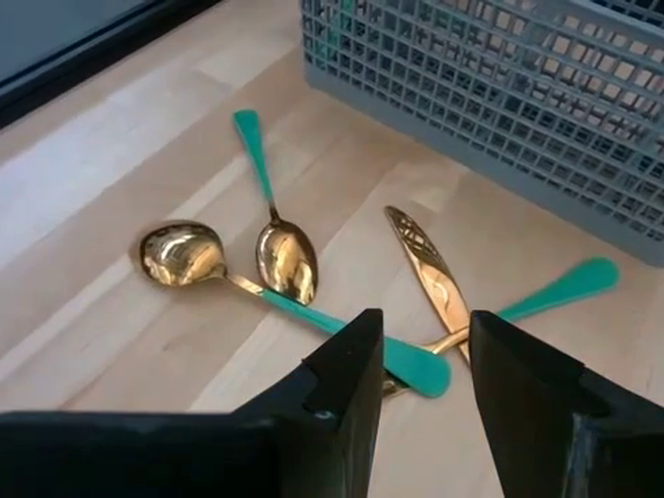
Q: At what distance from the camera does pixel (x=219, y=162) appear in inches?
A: 12.8 inches
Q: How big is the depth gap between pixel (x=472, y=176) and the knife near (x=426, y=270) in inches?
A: 1.9 inches
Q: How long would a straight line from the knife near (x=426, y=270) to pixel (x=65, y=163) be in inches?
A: 10.0 inches
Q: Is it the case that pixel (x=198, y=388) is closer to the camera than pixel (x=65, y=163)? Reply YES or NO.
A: YES
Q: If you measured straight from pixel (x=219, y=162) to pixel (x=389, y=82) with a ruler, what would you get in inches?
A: 5.2 inches
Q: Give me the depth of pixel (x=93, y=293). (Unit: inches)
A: 10.4 inches
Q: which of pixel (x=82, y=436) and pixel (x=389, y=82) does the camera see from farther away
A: pixel (x=389, y=82)
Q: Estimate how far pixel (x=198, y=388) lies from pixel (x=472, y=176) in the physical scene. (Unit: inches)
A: 9.0 inches
